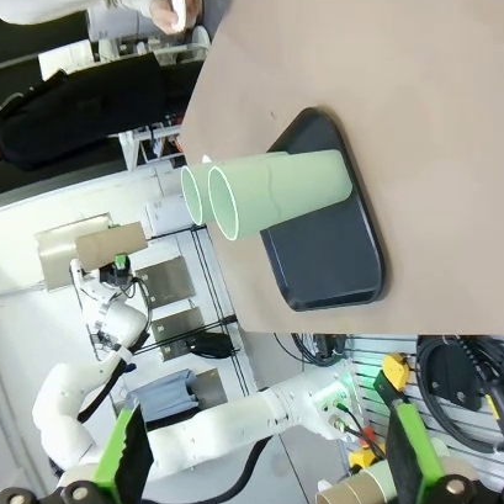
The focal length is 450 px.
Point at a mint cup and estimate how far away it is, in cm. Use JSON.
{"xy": [254, 194], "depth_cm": 46.9}
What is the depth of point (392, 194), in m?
0.466
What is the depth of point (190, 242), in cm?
429.0
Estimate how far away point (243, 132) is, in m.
0.786
